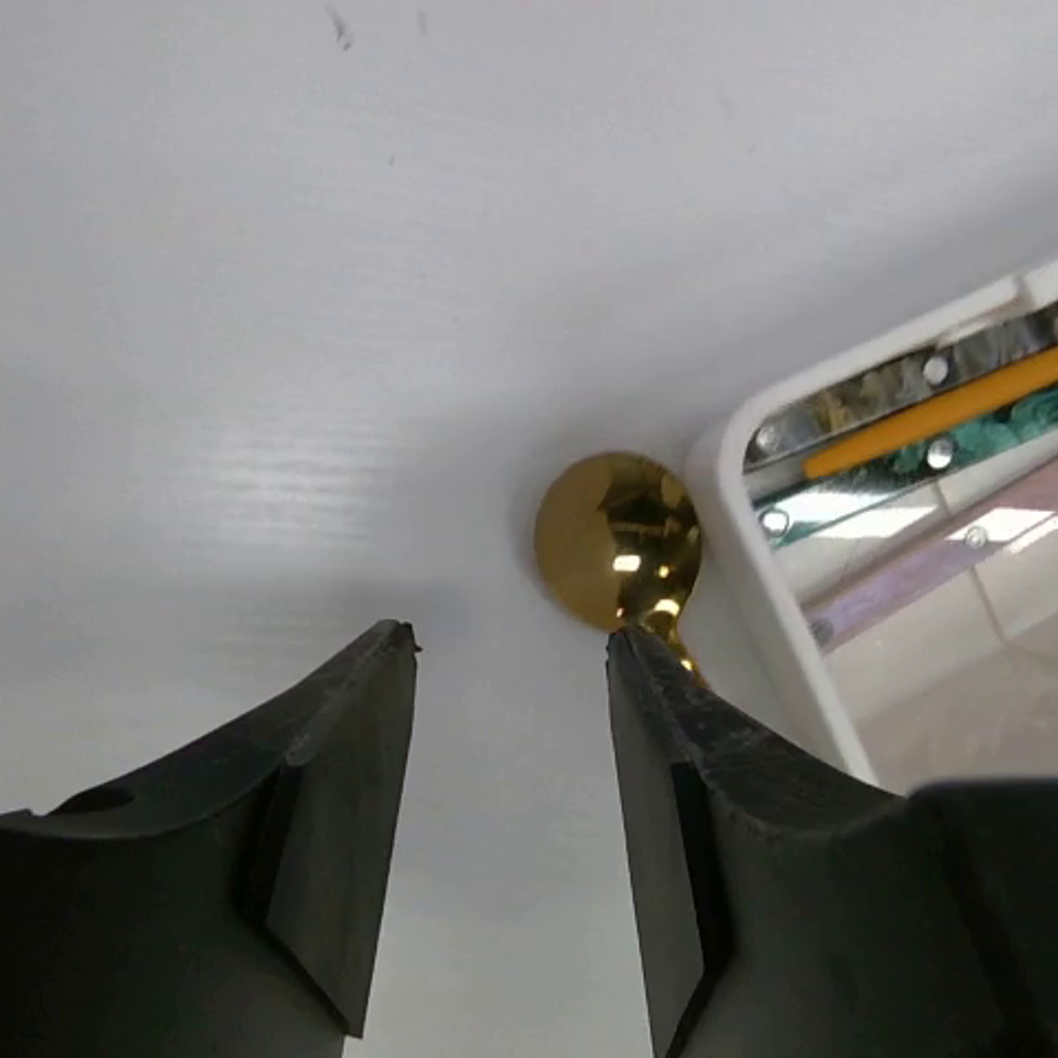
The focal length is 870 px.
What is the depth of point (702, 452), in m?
0.19
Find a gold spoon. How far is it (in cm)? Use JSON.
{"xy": [616, 523], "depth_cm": 19.8}
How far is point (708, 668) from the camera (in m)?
0.22
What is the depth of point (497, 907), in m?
0.21
